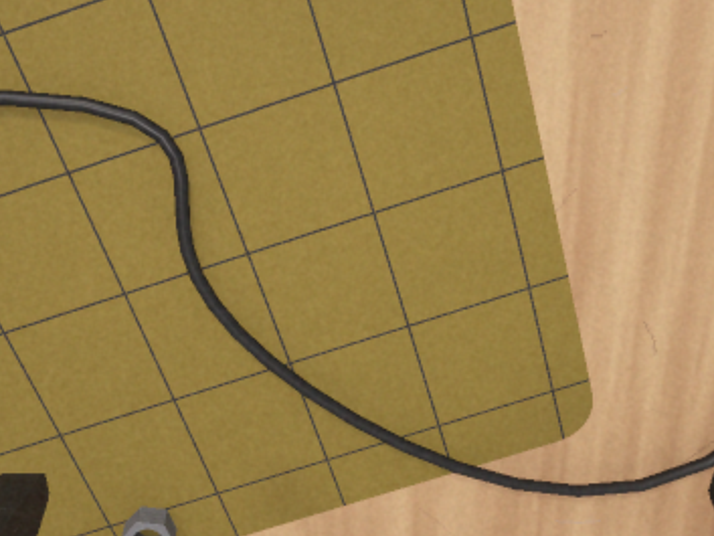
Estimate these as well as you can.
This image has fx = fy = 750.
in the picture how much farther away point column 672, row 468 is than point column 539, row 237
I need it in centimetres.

3.0cm

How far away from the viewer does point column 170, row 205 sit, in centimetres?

17.9cm

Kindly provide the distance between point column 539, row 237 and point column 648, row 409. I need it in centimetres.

6.5cm

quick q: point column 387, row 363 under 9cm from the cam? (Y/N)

N

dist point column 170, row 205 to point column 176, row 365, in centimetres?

4.4cm

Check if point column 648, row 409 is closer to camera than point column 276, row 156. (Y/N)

N

